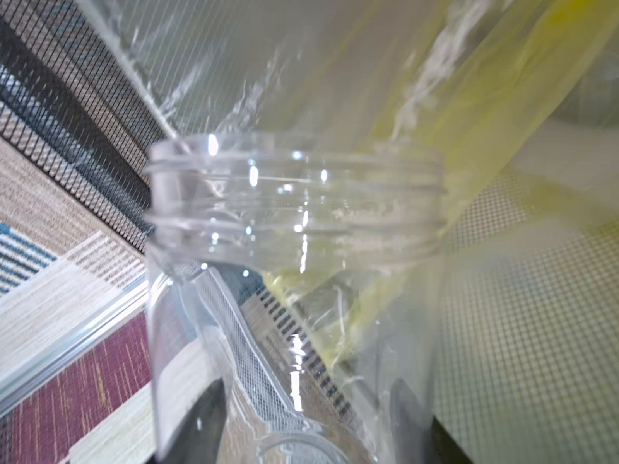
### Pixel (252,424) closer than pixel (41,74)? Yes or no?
yes

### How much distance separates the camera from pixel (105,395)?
44.6 cm

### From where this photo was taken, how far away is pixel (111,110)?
34.7 cm

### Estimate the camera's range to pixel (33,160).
33.4 cm

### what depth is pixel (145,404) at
42.0 cm

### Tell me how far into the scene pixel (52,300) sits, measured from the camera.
44.8 cm

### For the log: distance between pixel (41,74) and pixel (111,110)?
6.8 cm

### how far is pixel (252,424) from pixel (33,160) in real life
40.3 cm

